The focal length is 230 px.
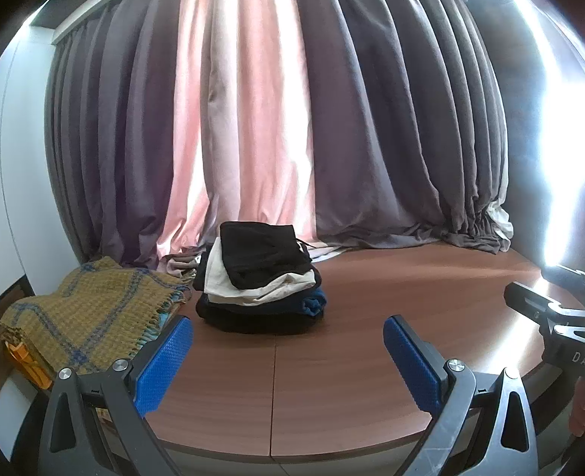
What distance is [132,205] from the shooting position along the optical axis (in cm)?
61.2

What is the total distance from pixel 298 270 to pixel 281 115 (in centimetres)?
38.5

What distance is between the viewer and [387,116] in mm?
596

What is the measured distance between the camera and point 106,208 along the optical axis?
0.589m

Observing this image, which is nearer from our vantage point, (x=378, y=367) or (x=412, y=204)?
(x=378, y=367)

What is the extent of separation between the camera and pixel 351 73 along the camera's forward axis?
50.7 cm

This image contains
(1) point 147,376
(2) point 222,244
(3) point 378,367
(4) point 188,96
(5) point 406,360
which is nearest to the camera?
(1) point 147,376

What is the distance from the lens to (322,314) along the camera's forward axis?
18.40 inches

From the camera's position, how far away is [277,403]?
0.944ft

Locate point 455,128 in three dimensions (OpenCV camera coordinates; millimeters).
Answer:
(495, -340, 520)

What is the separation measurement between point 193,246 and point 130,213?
0.809 ft

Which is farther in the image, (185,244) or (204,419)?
(185,244)

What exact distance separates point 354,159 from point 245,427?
0.658m

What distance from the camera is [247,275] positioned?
1.299 ft

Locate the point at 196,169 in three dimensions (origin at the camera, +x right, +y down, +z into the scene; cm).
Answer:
(-27.8, -20.4, 62.0)

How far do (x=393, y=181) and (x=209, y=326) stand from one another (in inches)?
26.29

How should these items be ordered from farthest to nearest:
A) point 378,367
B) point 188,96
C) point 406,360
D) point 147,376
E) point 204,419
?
point 188,96 → point 378,367 → point 204,419 → point 406,360 → point 147,376

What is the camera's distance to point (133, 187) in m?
0.591

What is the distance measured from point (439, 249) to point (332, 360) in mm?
577

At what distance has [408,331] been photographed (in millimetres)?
87

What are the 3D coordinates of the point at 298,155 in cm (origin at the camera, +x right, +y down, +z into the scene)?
(1.7, -22.4, 60.6)

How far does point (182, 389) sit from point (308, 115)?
727 mm

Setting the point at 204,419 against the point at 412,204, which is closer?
the point at 204,419
